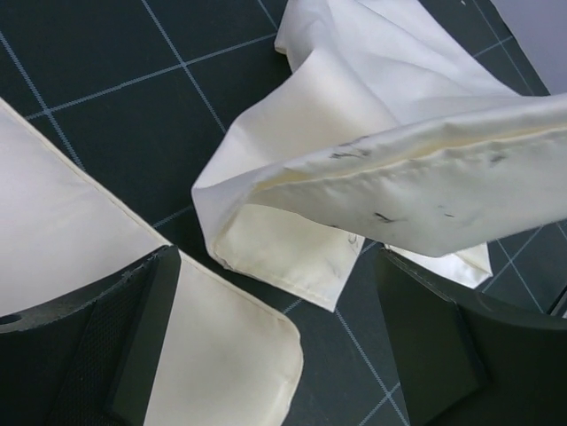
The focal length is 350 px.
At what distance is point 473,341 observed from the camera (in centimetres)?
7.5

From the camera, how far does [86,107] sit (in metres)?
0.253

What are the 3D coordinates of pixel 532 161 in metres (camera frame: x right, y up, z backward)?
(0.082, 0.018, -0.114)

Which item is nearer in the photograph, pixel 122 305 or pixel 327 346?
pixel 122 305

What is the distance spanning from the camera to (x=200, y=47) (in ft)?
0.979

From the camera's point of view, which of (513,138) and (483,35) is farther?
(483,35)

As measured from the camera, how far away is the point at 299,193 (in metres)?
0.136

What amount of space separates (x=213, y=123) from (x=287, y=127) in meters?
0.087

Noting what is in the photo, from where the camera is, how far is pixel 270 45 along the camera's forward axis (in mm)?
326

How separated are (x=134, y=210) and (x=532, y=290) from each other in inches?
16.06

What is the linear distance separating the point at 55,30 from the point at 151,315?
256 mm

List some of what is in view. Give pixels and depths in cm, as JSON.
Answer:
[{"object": "pillowcase", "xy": [292, 257], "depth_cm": 26.7}]

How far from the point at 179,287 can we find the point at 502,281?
0.339 metres

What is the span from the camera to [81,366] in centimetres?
7.6

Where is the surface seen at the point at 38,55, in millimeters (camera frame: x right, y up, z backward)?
(-178, 115, -249)

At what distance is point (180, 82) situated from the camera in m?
0.284

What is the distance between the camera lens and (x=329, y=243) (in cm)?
27.7

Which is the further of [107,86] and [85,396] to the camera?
[107,86]
